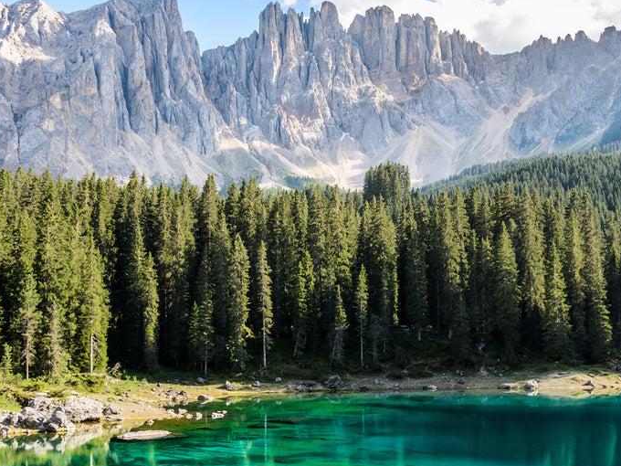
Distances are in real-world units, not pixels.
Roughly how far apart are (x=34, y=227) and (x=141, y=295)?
14665 mm

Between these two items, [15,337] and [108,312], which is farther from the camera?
[108,312]

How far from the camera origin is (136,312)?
265 ft

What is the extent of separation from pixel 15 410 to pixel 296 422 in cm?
2346

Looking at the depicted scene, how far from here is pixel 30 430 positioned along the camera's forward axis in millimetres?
53561

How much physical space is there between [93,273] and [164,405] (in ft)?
56.8

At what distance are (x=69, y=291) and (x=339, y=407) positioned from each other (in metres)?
30.5

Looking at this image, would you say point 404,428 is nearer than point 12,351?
Yes

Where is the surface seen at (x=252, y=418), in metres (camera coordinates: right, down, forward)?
(-5.26, 16.96, 58.62)

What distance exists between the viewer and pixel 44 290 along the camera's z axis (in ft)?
219

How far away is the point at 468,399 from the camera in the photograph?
6835cm

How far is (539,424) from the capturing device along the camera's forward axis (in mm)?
52160

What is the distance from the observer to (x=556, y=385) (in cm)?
7586

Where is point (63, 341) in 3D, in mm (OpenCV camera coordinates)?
(-25388, 11237, 67768)

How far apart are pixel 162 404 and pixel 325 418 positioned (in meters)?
18.0

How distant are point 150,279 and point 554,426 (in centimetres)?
5054

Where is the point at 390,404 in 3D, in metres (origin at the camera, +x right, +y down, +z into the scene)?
(8.44, 18.06, 66.53)

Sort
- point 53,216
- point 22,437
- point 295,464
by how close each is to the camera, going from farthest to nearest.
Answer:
point 53,216 → point 22,437 → point 295,464

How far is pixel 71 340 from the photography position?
68.9 meters

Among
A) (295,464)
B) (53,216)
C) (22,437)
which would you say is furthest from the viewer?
(53,216)

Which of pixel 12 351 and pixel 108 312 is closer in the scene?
pixel 12 351

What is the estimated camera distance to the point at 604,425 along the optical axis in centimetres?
5028

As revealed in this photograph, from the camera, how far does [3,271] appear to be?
66354 millimetres
